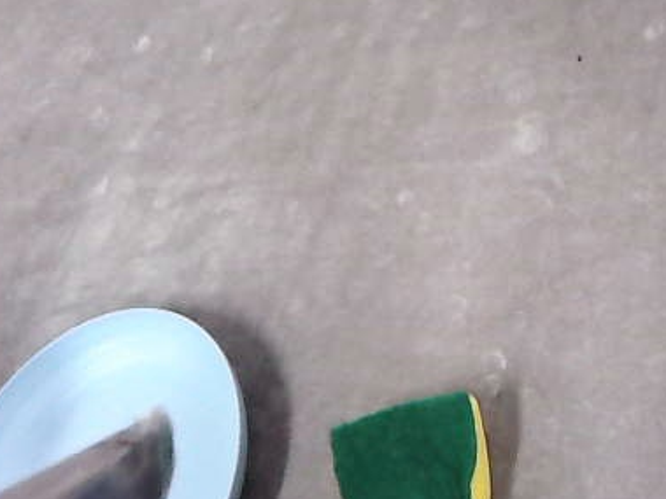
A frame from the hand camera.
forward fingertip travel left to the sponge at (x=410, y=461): 161 mm
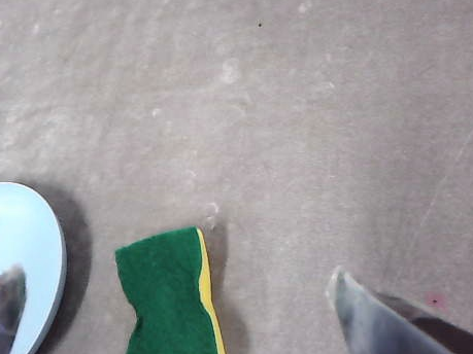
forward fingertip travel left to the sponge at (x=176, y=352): 121 mm
